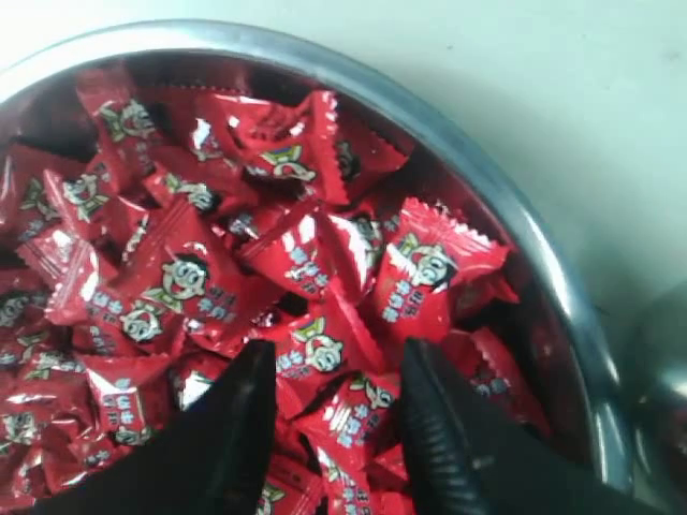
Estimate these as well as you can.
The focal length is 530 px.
depth from camera for the spot at <131, 432>
Tell me briefly. The distance from the camera to the spot at <131, 432> is 16.5 cm.
how far is it the spot at <461, 252> to the spot at <436, 383>
Tell me briefly. The Euclidean distance from the spot at <461, 252> to the spot at <436, 383> measures 5.0 cm.
Estimate the camera's range to the spot at <390, 459>. Tell me briefly. The camera is separated from the spot at <390, 459> by 15.1 cm.
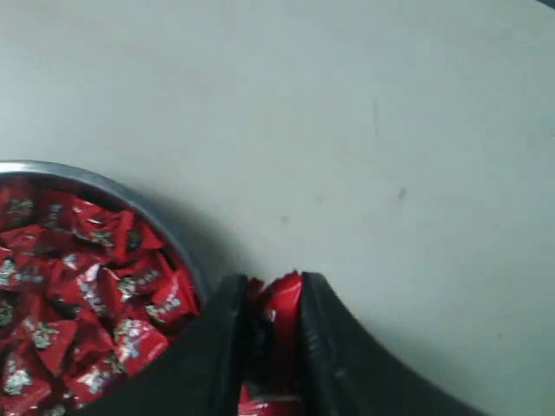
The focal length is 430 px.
depth from camera for the spot at <427, 16>
Tell me briefly. The distance from the camera to the spot at <427, 16> is 31.0 cm.
how far is it the spot at <51, 268> to the spot at <435, 212>
Tell me briefly. The Euclidean distance from the spot at <51, 268> to the spot at <435, 212> measures 24.2 cm.
Estimate the camera's range to the spot at <293, 112>. Tell me briefly. The camera is separated from the spot at <293, 112> by 29.0 cm.
